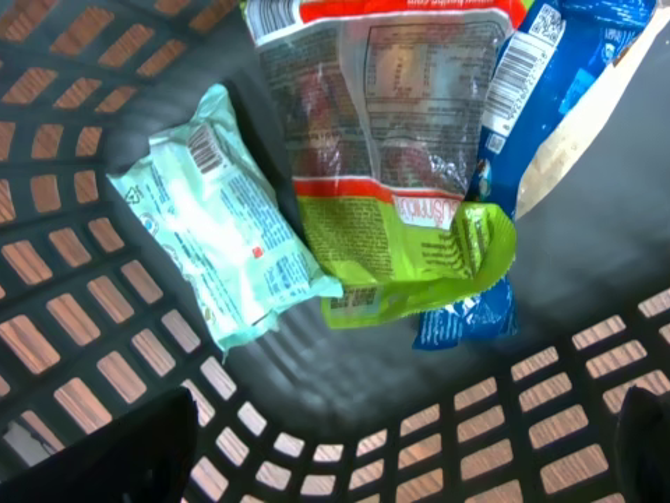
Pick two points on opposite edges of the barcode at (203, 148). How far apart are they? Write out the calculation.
Physical span: about 2.1 cm
Endpoints: (195, 131), (213, 168)
Span in pixels = sqrt((213 - 195)^2 + (168 - 131)^2) = 41 px
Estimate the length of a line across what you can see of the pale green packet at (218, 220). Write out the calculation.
Physical span: about 11.3 cm
Endpoints: (166, 131), (275, 318)
Span in pixels = sqrt((275 - 166)^2 + (318 - 131)^2) = 216 px
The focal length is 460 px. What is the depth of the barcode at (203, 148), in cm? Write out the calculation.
Depth = focal length * physical span / span in pixels = 460 * 2.1 / 41 = 23.6 cm
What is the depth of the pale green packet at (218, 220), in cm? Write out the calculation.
Depth = focal length * physical span / span in pixels = 460 * 11.3 / 216 = 24.1 cm
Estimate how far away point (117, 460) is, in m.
0.070
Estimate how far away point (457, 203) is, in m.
0.172
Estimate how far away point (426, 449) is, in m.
0.238
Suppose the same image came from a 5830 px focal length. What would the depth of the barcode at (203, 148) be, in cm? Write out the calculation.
Depth = focal length * physical span / span in pixels = 5830 * 2.1 / 41 = 298.6 cm
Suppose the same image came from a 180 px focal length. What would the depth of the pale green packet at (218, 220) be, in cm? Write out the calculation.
Depth = focal length * physical span / span in pixels = 180 * 11.3 / 216 = 9.4 cm
